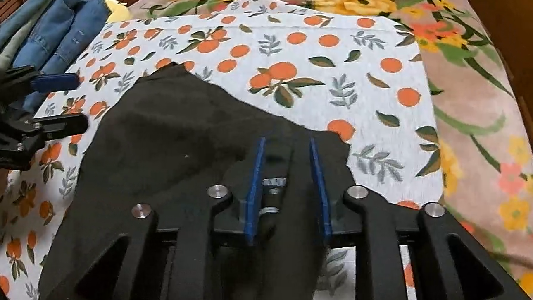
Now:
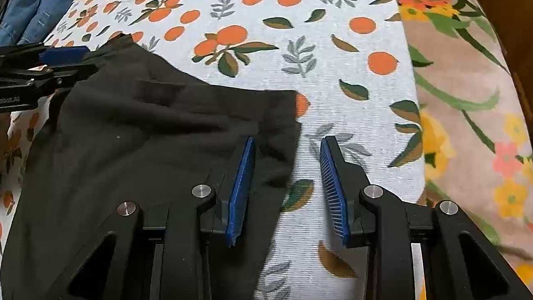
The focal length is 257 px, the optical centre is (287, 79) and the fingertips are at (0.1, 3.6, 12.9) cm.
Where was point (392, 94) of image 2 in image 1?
[417, 122]
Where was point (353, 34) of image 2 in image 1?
[384, 73]
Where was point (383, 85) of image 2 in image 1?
[410, 115]
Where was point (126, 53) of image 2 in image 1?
[183, 81]
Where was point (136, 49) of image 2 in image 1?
[191, 77]
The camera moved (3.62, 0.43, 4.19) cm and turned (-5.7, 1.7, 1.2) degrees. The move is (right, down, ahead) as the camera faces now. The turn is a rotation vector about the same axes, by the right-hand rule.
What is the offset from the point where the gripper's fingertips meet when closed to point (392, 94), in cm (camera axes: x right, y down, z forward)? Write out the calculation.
Same point in image 1: (417, 122)
Lens distortion: too large to triangulate
Estimated depth ≈ 16.4 cm
Right of the camera ≈ 7.2 cm
Down from the camera ≈ 1.0 cm
Offset = (right, down, depth) - fingertips = (7.2, 1.0, 16.4) - (0.1, 3.6, 12.9) = (7.1, -2.6, 3.5) cm
Would closing now pinch that exact spot? no
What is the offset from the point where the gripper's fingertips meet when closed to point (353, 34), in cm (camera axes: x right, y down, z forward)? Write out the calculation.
Same point in image 1: (384, 73)
Lens distortion: too large to triangulate
Estimated depth ≈ 20.4 cm
Right of the camera ≈ 5.4 cm
Down from the camera ≈ -3.7 cm
Offset = (right, down, depth) - fingertips = (5.4, -3.7, 20.4) - (0.1, 3.6, 12.9) = (5.3, -7.3, 7.5) cm
Would closing now pinch that exact spot? no
